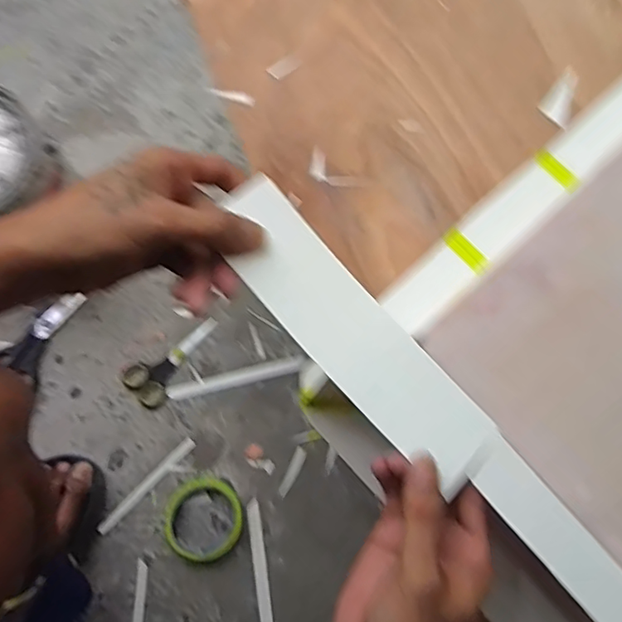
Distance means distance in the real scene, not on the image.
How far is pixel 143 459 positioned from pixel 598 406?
0.540 m

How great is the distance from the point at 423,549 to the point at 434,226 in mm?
322

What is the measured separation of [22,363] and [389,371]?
0.572m

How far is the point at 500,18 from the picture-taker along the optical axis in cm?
58.1

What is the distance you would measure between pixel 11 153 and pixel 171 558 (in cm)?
50.1

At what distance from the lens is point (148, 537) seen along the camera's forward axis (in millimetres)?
675

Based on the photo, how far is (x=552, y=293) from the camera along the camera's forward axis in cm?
37.5

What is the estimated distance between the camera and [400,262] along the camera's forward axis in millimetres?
519

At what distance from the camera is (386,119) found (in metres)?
0.557

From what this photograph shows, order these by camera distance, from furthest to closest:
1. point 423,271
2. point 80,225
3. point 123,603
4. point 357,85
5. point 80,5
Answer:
point 80,5 → point 123,603 → point 357,85 → point 423,271 → point 80,225

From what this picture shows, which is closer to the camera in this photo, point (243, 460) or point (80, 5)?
point (243, 460)

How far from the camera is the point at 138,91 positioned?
2.650ft

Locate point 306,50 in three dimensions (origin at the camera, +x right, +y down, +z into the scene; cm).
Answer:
(-0.5, -26.9, 56.7)

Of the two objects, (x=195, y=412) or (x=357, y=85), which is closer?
(x=357, y=85)

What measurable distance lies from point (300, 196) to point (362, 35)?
0.192 m

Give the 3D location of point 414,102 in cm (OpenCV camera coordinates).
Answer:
(10.6, -21.4, 56.3)

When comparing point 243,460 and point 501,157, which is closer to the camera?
point 501,157

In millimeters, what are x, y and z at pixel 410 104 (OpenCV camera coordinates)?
(101, -211, 561)

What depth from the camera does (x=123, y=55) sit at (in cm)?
83.3

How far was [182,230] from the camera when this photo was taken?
310mm

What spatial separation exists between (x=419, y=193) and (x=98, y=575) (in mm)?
588

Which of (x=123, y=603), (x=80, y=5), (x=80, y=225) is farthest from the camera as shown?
(x=80, y=5)

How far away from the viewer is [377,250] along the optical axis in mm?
522
